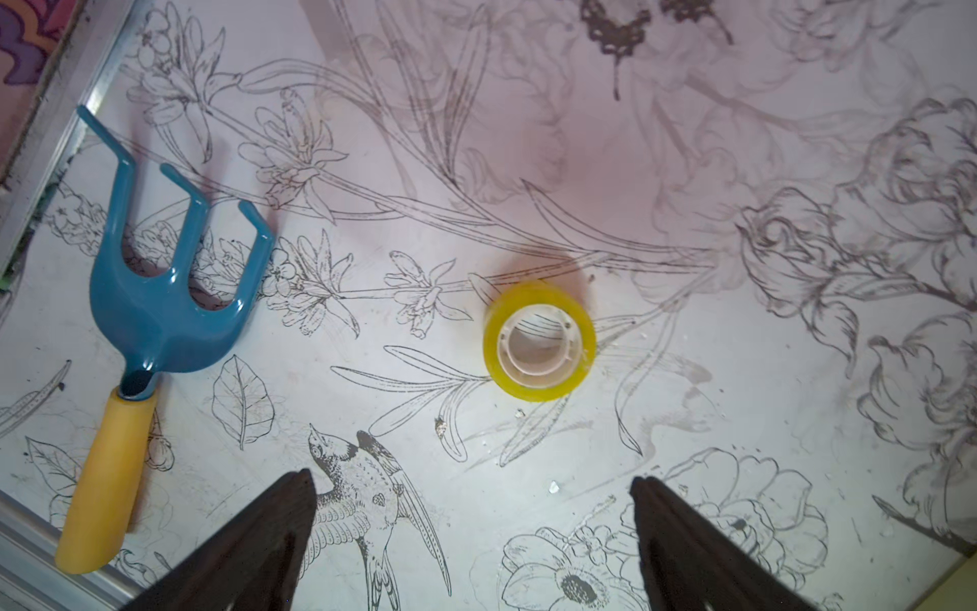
Input: Operator question: how far should I jog the arm left/right and up/down to center on the yellow tape roll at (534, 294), in m? Number only. Positive means left and up.
Output: (-0.026, 0.026)
Input: What is the projected distance from the fingertips to the yellow tape roll along the approach direction, in m? Number only.
Output: 0.064
